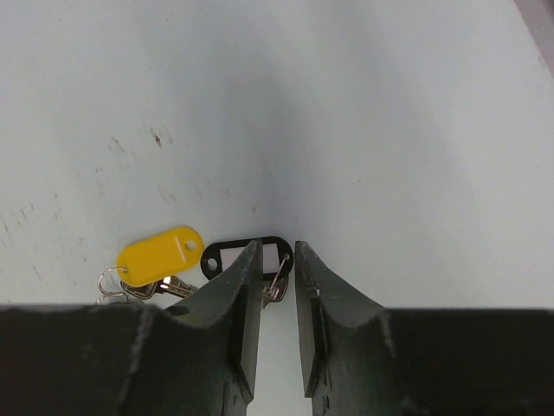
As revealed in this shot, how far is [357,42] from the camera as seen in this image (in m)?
0.175

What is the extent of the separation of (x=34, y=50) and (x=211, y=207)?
5.52 inches

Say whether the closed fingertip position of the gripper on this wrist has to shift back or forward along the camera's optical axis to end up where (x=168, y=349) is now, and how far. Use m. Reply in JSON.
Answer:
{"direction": "back", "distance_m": 0.111}

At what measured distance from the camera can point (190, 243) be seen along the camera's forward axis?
0.629ft

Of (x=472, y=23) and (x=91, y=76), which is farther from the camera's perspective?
(x=91, y=76)

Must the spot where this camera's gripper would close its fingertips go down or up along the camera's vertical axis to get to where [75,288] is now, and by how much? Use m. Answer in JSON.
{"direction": "down", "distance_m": 0.031}

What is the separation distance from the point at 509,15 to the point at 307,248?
0.509ft

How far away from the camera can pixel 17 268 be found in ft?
0.693

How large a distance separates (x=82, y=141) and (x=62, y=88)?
0.033 m

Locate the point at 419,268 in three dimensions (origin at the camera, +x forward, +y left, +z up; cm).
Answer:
(18.0, -7.4, -3.1)

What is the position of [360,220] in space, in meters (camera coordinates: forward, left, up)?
(0.182, -0.043, -0.006)

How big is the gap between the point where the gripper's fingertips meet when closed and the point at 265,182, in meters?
0.050

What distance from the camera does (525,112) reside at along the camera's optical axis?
168 mm

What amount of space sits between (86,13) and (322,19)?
13.4 centimetres

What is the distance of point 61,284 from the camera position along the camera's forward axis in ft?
0.684

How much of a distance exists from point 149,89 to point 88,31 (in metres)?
0.049

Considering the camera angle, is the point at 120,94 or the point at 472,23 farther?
the point at 120,94

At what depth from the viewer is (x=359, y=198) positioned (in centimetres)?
18.1

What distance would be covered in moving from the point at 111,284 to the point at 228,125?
0.390 ft

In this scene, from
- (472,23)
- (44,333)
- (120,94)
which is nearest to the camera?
(44,333)

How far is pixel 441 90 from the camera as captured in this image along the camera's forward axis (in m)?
0.171

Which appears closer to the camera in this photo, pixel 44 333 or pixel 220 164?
pixel 44 333

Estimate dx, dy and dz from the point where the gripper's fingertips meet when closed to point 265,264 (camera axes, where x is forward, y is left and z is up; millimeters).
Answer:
(35, 7, -13)

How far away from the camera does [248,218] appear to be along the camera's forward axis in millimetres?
189

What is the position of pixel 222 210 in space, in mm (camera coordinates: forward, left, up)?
(191, 33, 0)

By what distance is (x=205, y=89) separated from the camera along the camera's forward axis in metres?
0.186

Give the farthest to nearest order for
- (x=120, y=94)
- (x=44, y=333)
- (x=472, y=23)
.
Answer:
(x=120, y=94) > (x=472, y=23) > (x=44, y=333)
